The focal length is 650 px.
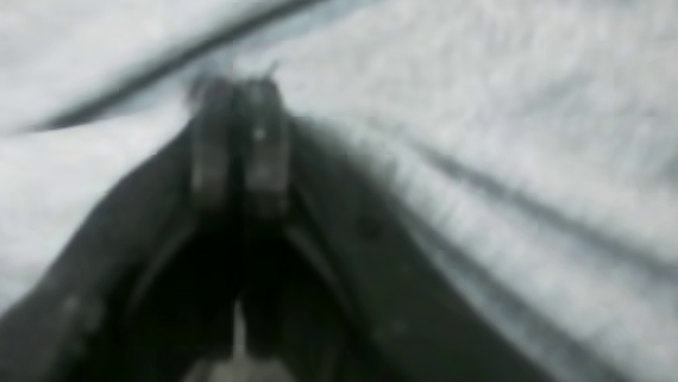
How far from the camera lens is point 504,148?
0.450 ft

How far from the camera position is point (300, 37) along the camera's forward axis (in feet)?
0.448

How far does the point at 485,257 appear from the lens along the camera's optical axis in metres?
0.135

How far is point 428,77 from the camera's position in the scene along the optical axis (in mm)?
136

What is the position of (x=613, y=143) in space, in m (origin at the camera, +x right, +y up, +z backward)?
(0.056, 0.010, -0.143)

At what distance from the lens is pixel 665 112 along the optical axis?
0.143m

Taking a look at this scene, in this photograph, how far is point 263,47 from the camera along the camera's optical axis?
0.136 meters

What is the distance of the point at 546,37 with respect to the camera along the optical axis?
141mm

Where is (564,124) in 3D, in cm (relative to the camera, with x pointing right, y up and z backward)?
(4.5, 1.4, -14.1)

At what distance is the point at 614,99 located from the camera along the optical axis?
14.2 cm

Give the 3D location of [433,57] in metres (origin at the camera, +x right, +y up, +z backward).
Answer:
(0.019, 0.028, -0.137)

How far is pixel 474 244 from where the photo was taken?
0.441 feet
